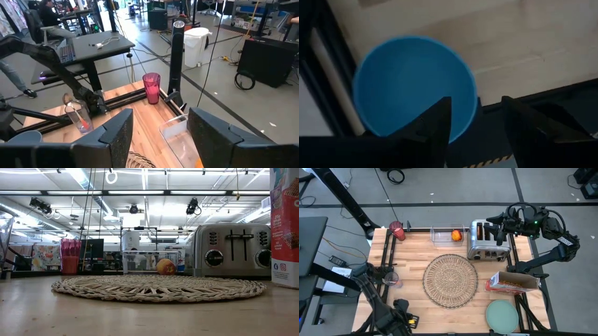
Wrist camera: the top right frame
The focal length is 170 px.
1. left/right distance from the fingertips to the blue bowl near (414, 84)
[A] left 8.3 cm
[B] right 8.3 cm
[A] left 8.3 cm
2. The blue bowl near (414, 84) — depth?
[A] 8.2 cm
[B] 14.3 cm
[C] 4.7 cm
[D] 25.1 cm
[D] 25.1 cm
